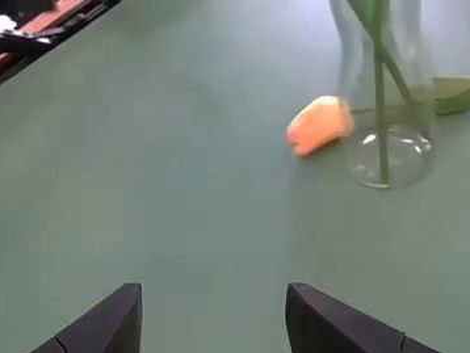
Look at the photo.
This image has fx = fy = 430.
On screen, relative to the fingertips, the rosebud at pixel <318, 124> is higher.
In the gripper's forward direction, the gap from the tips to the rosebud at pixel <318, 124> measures 0.208 metres.
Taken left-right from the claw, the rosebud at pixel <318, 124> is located 0.081 metres to the right.
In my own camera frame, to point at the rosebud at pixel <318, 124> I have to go up.
